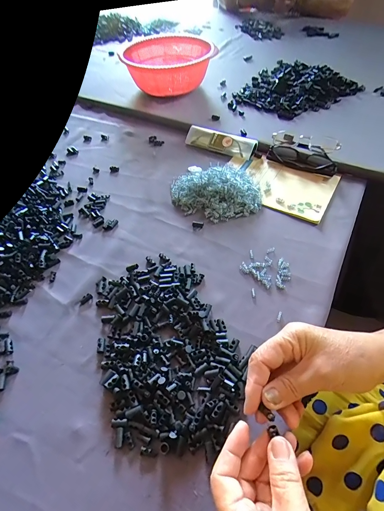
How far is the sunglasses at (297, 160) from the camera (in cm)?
55.3
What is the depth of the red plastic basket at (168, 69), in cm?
77.0
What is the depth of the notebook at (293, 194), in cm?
53.0
